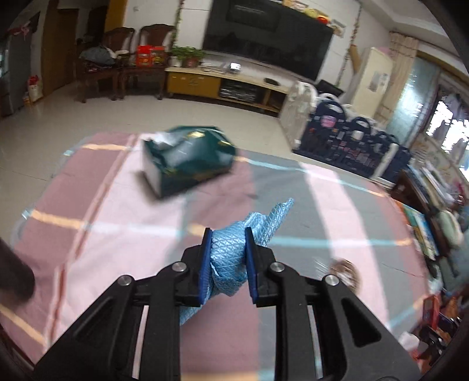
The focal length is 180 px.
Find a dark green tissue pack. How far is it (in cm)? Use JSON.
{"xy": [188, 160], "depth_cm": 27.3}
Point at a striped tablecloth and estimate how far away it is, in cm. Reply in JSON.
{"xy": [117, 234], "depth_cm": 21.4}
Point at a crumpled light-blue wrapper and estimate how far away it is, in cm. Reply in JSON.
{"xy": [229, 264], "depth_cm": 10.8}
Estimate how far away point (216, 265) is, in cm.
10.7
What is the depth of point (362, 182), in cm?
50.4
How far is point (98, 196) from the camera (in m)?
0.25
